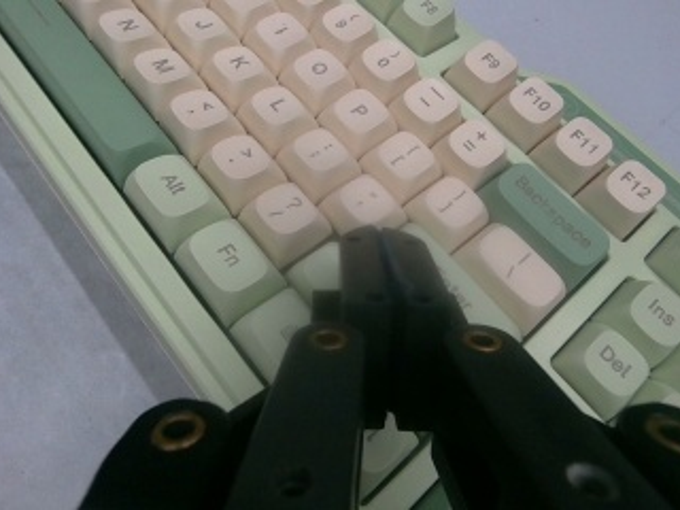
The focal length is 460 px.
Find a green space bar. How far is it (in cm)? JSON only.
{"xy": [115, 128], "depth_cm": 11.7}
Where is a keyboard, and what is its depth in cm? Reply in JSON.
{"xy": [239, 128], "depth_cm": 12.4}
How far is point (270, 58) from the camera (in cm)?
13.9
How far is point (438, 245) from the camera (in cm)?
11.8
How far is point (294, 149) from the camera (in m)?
0.12
